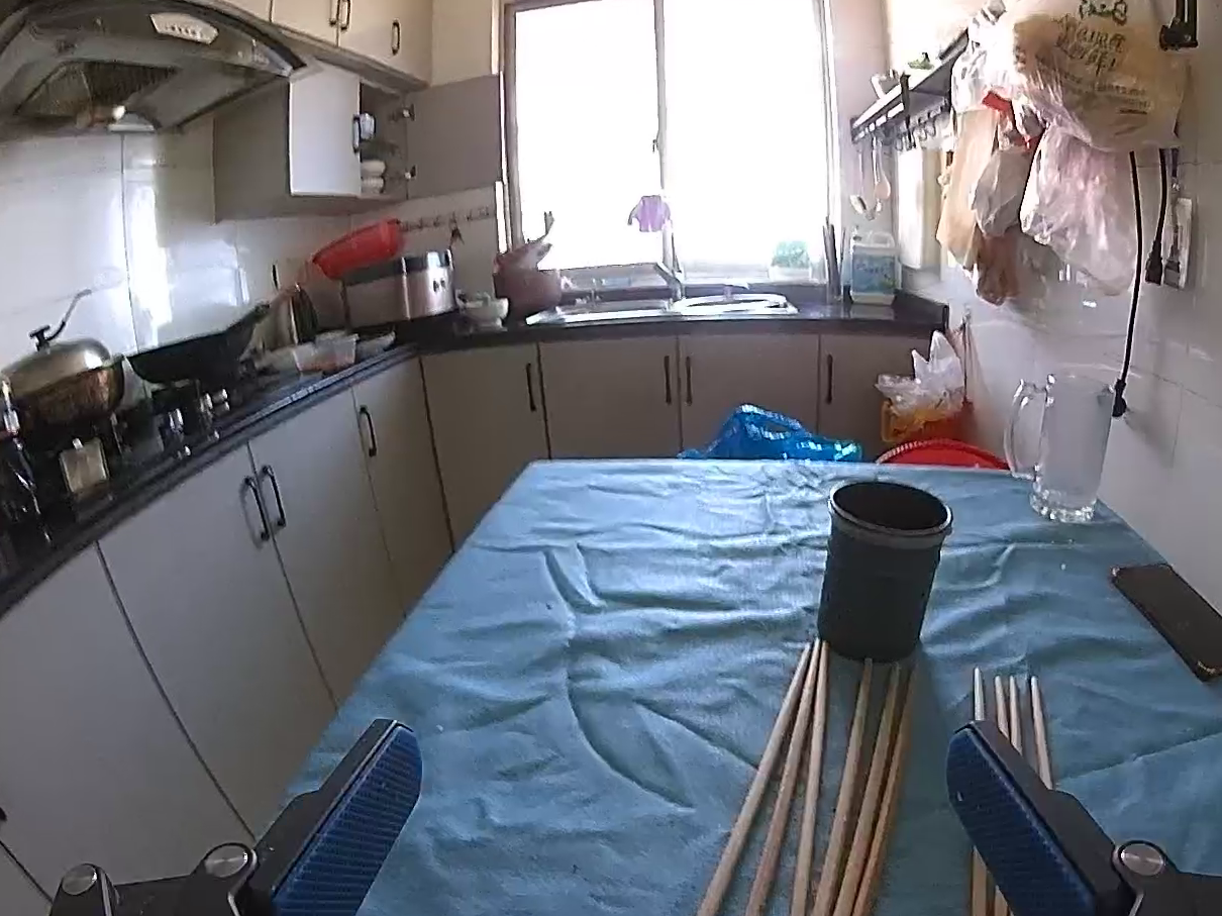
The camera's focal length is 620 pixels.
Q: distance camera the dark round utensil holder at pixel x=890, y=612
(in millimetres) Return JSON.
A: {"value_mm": 386}
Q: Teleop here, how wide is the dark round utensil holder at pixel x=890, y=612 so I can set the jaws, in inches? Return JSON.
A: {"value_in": 2.8}
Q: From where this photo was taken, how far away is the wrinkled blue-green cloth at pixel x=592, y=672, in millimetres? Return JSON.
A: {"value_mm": 401}
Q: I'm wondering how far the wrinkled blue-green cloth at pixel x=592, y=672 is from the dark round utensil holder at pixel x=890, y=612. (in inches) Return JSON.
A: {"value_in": 7.8}
